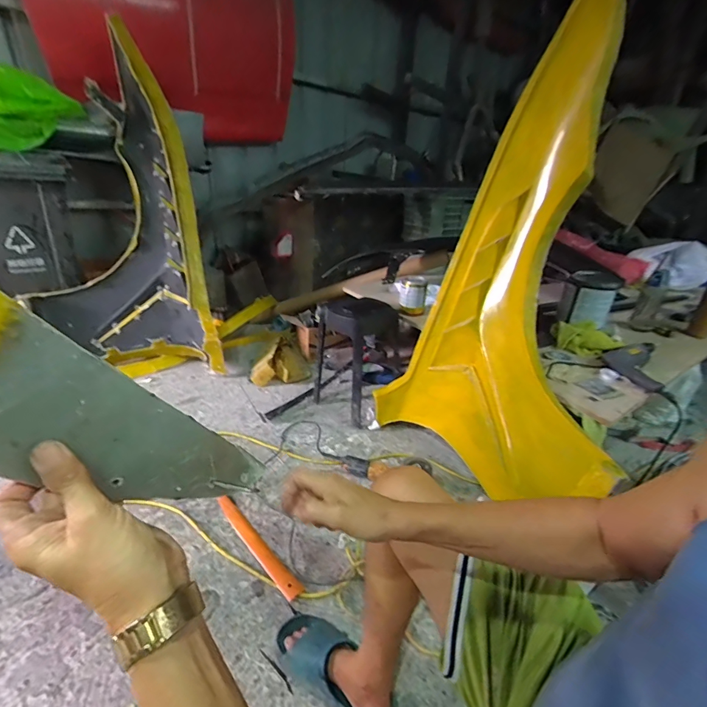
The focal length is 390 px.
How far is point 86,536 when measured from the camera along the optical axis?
231 millimetres

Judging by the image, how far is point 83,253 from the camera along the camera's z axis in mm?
2000

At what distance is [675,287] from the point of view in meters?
2.12

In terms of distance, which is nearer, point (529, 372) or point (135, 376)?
point (529, 372)

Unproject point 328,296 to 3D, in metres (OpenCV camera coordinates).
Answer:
(-0.119, -0.279, 1.889)

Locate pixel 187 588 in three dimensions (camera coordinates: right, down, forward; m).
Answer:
(-0.111, 0.157, 0.260)

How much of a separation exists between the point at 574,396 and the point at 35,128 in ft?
7.01

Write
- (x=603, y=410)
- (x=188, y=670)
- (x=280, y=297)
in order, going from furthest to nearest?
(x=280, y=297) > (x=603, y=410) > (x=188, y=670)

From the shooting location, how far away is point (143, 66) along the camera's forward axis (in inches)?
61.18

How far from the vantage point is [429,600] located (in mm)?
574

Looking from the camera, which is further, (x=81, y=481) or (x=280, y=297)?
(x=280, y=297)

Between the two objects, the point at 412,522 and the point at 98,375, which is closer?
the point at 98,375

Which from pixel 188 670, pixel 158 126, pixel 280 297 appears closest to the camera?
pixel 188 670

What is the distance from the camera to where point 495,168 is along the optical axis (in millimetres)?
1146

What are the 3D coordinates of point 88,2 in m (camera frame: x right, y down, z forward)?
(-1.090, -1.445, 1.602)

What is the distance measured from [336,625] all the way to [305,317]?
142.4 centimetres

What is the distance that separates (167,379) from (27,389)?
1.61 meters

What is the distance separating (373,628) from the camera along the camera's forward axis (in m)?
0.65

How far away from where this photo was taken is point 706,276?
217.1 cm

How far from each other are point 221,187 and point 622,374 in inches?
87.68

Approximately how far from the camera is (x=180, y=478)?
329mm

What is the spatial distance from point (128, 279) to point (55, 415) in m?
1.77

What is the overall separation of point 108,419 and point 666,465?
1.36 metres
